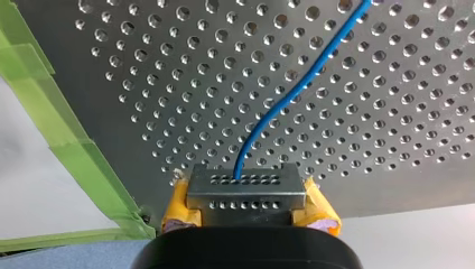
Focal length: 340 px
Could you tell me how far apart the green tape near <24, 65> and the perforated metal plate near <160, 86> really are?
102 mm
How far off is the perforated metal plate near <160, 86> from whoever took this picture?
259 mm
